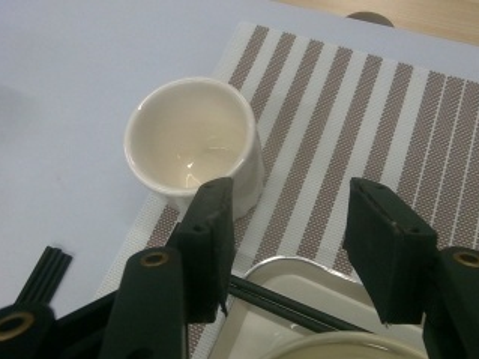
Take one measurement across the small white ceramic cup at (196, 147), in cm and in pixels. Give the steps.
Physical size: about 6.4 cm
Opposite edges: (125, 147), (259, 147)
Size in pixels = 259 - 125 = 134 px
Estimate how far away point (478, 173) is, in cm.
20.5
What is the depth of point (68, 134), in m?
0.24
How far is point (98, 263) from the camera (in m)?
0.21
